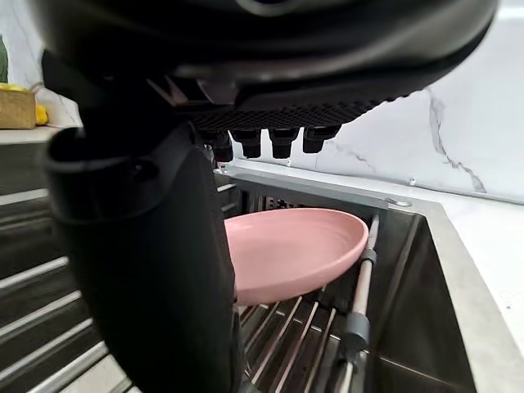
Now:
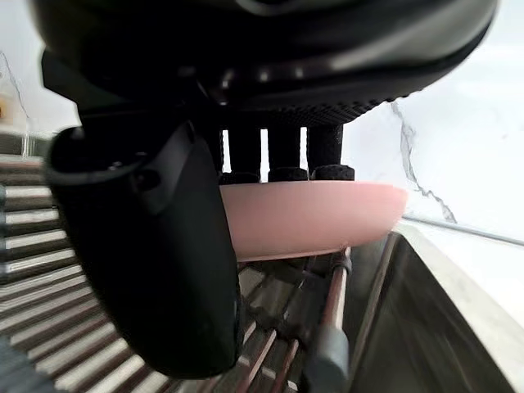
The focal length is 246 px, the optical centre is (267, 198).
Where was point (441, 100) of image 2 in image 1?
[472, 71]
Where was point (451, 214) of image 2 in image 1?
[481, 184]
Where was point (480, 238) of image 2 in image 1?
[508, 206]
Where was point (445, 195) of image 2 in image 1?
[475, 166]
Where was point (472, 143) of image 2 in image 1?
[503, 113]
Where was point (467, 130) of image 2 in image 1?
[498, 100]
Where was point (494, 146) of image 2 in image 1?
out of view
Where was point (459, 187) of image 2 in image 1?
[489, 157]
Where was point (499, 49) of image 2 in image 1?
out of view
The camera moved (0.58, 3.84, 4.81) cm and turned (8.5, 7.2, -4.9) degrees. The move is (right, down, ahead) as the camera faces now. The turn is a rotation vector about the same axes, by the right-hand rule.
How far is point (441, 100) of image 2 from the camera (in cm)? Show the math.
In image 1: (472, 71)
Lens distortion: small
Without the rotation = (472, 71) rotated by (-8.5, -7.2, 4.9) degrees = (422, 137)
Shift in y = 137 − 100 = 37 px
Pixels from centre = 137 − 198 = -61 px
Depth = (focal length × move down − pixels from centre × move ahead) / shift = (246 × 3.84 − (-61) × 4.81) / 37 = (944.64 − (-293.41)) / 37 = 1238.05 / 37 = 33.5 cm
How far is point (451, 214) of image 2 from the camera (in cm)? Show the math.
In image 1: (481, 184)
Lens distortion: small
Without the rotation = (481, 184) rotated by (-8.5, -7.2, 4.9) degrees = (432, 236)
Shift in y = 236 − 214 = 22 px
Pixels from centre = 236 − 198 = 38 px
Depth = (focal length × move down − pixels from centre × move ahead) / shift = (246 × 3.84 − 38 × 4.81) / 22 = (944.64 − 182.78) / 22 = 761.86 / 22 = 34.6 cm
